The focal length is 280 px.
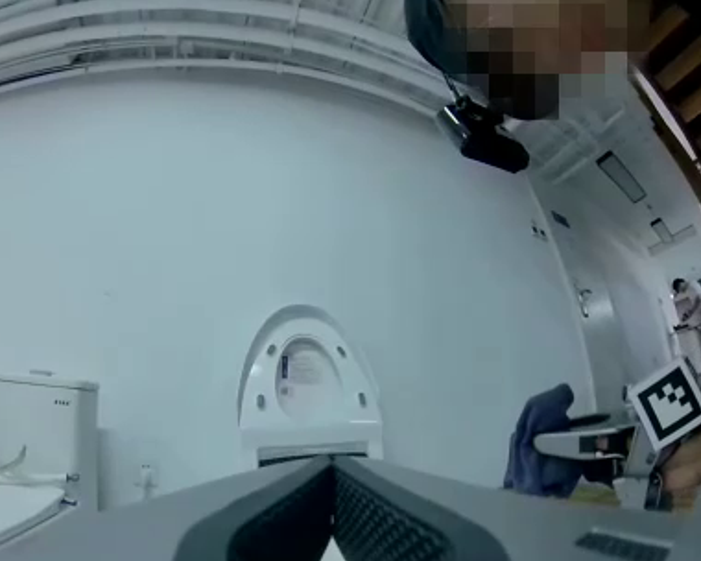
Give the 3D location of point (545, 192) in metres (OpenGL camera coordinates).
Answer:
(1.870, 0.884, -2.430)

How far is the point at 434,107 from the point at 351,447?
89.07 inches

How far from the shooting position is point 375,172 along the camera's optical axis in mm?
1527

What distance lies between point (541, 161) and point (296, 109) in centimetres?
239.0

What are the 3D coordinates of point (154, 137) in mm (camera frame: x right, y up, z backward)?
(-931, 733, -1125)

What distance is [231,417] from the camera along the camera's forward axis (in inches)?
30.21

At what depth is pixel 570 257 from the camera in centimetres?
212.8

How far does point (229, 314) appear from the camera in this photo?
2.997 feet

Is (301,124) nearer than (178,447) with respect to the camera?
No

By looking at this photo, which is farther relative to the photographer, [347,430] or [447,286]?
[447,286]

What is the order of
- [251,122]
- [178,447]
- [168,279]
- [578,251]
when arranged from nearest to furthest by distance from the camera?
[178,447] < [168,279] < [251,122] < [578,251]

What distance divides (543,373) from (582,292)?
1.08 metres

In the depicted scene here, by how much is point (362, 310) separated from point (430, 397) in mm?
456

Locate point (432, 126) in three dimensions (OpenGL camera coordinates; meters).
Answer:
(0.641, 1.202, -2.055)

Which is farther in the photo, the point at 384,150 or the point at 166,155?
the point at 384,150

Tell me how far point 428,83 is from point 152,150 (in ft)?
5.48

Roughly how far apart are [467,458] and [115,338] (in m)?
1.44

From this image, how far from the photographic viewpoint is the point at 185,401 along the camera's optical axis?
73.7 cm

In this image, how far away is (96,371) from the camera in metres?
0.66

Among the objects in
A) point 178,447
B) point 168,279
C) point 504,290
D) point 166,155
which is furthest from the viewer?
point 504,290

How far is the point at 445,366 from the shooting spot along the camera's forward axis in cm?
115.5

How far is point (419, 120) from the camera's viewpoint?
6.613 feet

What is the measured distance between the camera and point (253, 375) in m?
0.72
